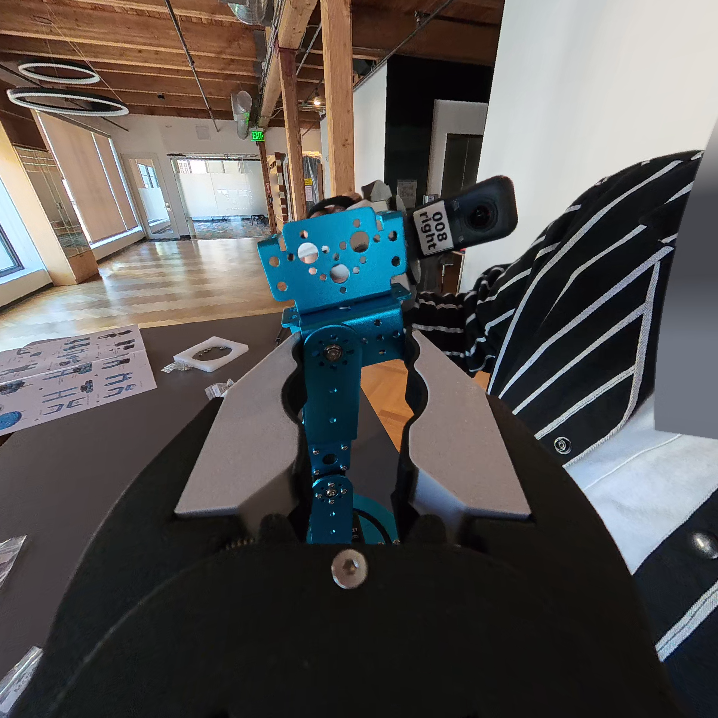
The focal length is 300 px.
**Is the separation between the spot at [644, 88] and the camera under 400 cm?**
yes

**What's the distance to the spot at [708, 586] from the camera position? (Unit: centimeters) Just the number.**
17.1

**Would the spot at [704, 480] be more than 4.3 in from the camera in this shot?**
yes

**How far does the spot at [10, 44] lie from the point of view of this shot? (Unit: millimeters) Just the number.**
4235

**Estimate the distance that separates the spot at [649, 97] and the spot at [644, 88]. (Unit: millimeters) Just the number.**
63

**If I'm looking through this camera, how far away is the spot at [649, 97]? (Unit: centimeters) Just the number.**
165.1

